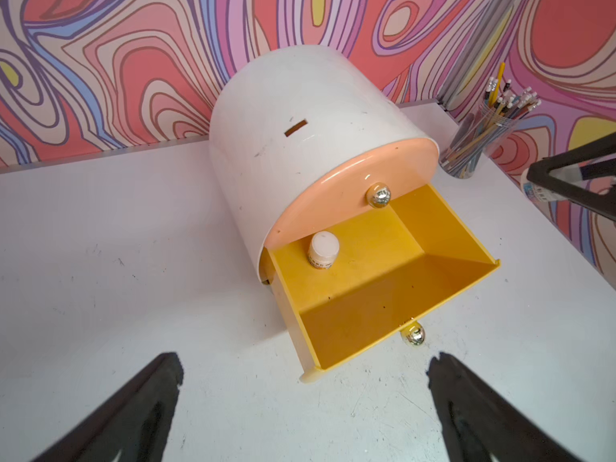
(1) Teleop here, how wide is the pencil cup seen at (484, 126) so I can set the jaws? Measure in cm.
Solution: Close to 8.0 cm.
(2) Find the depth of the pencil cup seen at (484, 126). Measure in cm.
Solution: Depth: 51.4 cm.
